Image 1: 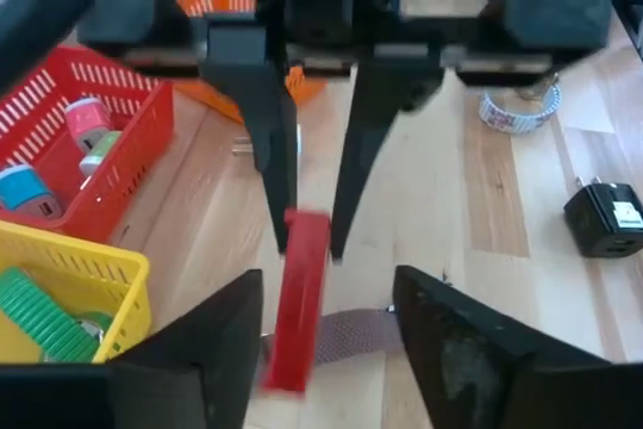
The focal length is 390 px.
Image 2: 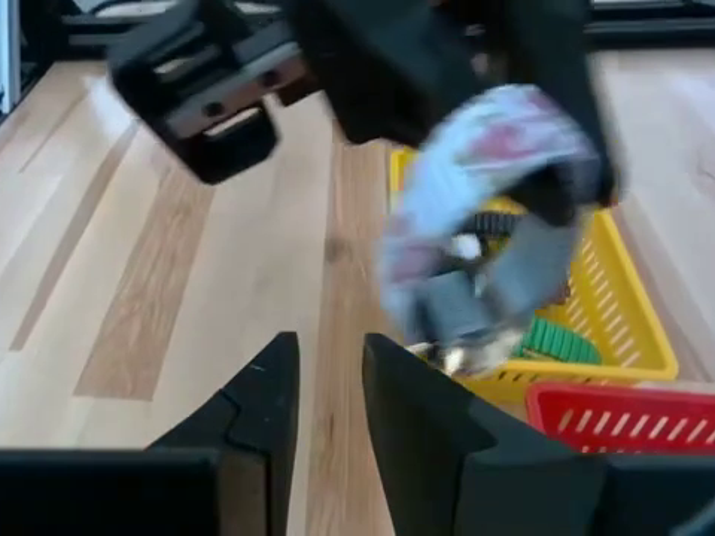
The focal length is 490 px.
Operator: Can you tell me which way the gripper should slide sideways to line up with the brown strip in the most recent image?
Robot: Left
